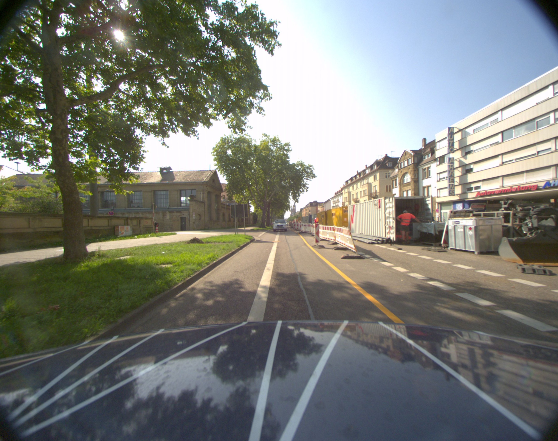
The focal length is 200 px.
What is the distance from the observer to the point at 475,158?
27760mm

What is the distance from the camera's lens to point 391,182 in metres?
54.8

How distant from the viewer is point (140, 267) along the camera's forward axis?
6372 mm

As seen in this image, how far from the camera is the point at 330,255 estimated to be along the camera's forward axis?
8.81m

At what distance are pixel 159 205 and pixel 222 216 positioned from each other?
12427 millimetres

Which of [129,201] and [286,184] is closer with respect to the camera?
[129,201]

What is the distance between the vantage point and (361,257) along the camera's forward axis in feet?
26.6

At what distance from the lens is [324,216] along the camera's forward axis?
27.0 m

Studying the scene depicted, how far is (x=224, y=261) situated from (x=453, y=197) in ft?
127

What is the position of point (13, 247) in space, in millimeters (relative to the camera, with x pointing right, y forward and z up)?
(-12614, 9267, -1177)

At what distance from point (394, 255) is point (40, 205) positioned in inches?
976

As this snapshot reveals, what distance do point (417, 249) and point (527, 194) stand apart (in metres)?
27.1

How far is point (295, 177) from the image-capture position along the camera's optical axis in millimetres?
43446

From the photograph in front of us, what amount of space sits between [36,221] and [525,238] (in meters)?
21.6

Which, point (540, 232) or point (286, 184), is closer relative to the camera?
point (540, 232)

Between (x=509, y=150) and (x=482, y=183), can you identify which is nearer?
(x=509, y=150)

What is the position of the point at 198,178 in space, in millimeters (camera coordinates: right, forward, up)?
(-14257, 34110, 7653)

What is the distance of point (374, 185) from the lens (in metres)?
58.1

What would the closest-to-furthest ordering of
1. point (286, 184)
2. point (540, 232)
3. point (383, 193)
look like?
point (540, 232) < point (286, 184) < point (383, 193)

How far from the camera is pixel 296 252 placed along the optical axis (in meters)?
10.1

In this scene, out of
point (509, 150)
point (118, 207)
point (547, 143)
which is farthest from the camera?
point (118, 207)

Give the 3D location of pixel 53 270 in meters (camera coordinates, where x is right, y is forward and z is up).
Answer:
(-6.88, 5.95, -1.44)

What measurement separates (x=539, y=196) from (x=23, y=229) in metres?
50.7
